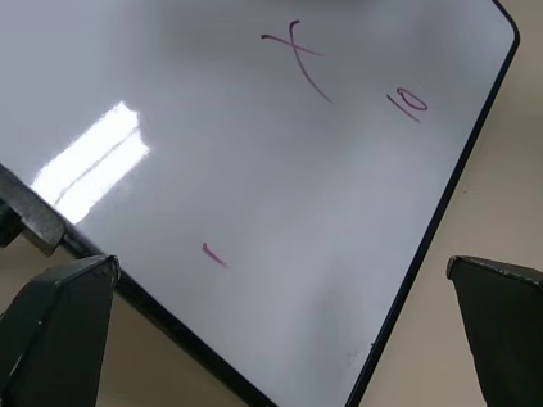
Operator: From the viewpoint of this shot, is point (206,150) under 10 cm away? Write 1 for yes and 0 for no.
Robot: 0
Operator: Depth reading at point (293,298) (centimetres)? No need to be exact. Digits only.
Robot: 17
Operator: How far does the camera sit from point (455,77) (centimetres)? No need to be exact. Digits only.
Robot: 26
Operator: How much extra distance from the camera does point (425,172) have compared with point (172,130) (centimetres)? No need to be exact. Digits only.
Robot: 6
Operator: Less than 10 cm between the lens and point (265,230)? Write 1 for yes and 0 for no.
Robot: 0
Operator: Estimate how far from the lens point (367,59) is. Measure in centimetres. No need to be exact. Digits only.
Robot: 23
